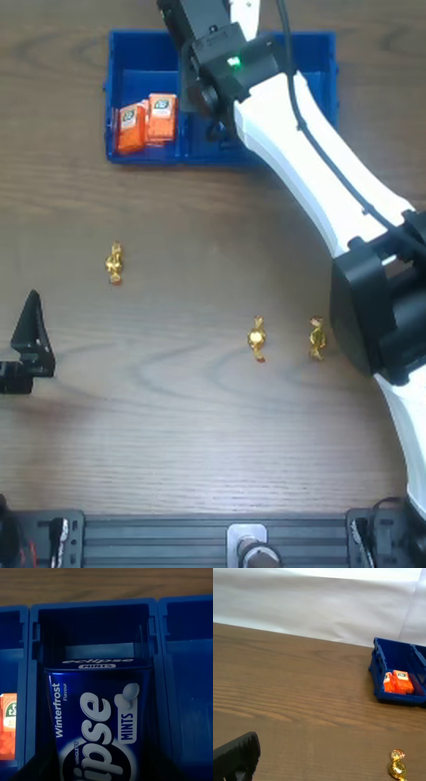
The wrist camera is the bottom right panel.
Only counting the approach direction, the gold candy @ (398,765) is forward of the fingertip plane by 12 cm.
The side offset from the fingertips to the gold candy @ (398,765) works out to 6 cm to the right.
